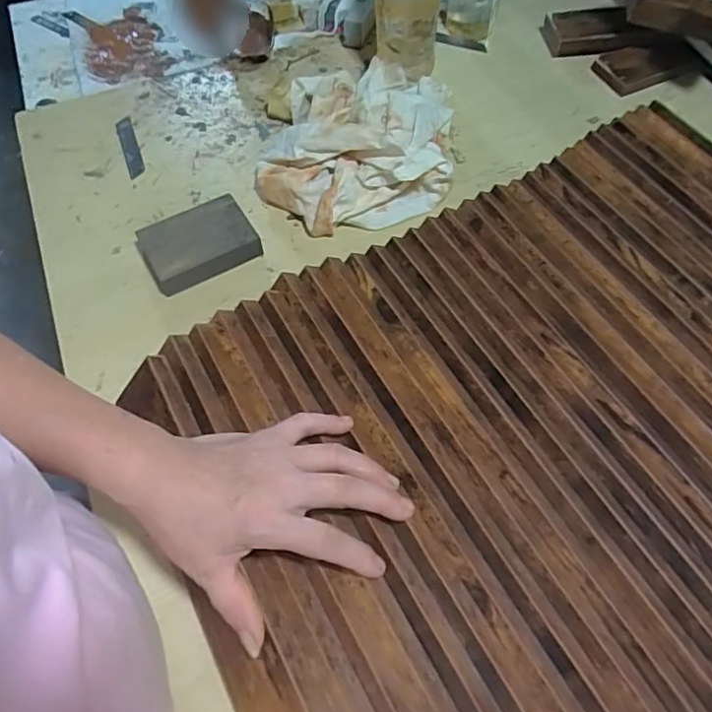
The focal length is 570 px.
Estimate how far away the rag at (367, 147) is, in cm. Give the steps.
Opposite edges: (256, 164), (455, 164)
True size ≈ 20.8 cm
Size in pixels = 455 - 256 = 199 px
Depth = focal length · true size / size in pixels = 570 · 20.8 / 199 = 59.6 cm
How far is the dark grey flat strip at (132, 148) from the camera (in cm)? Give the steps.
Opposite edges: (121, 119), (139, 177)
True size ≈ 6.6 cm
Size in pixels = √((139 - 121)² + (177 - 119)²) = 61 px
Depth = focal length · true size / size in pixels = 570 · 6.6 / 61 = 61.7 cm
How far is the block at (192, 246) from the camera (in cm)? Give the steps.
Opposite edges: (145, 266), (249, 221)
True size ≈ 10.7 cm
Size in pixels = √((249 - 145)² + (266 - 221)²) = 113 px
Depth = focal length · true size / size in pixels = 570 · 10.7 / 113 = 54.0 cm
